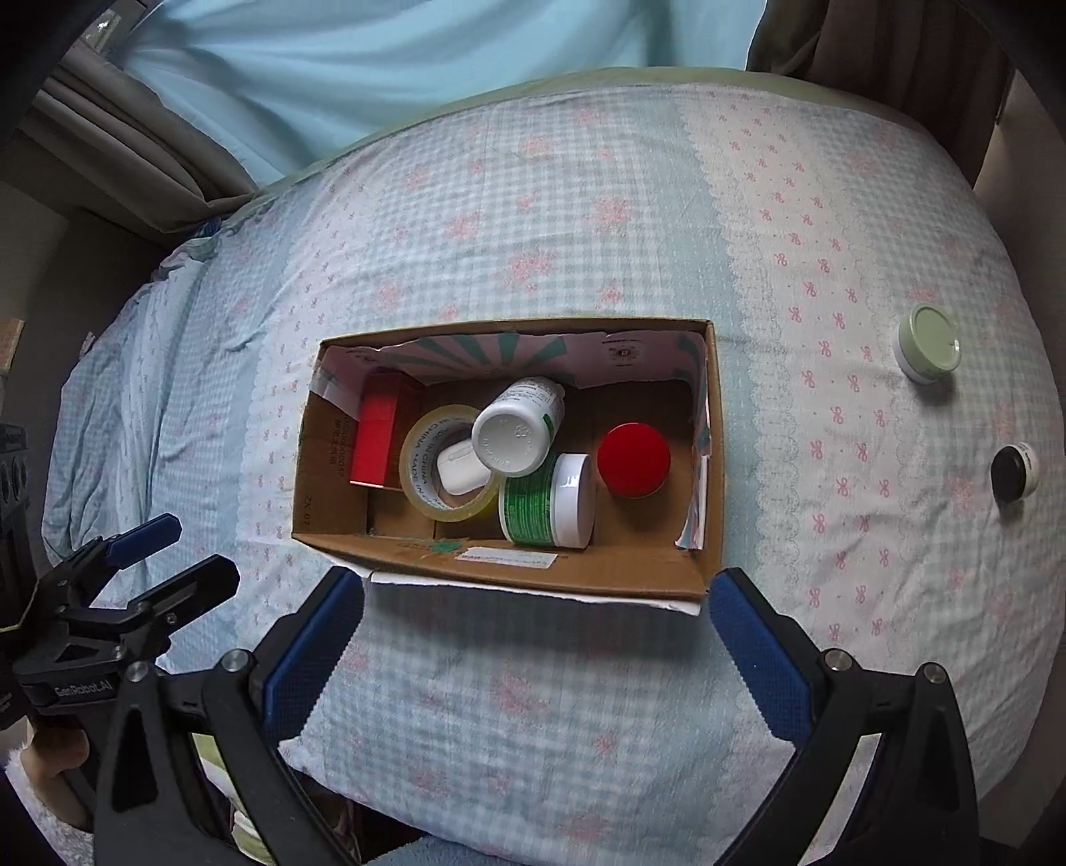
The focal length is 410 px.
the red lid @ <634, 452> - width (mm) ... 51
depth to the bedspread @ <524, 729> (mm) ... 294
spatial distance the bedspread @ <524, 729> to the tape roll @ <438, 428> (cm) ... 26.9
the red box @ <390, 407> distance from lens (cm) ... 33.8
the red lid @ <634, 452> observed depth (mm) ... 275
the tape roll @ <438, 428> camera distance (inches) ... 13.3
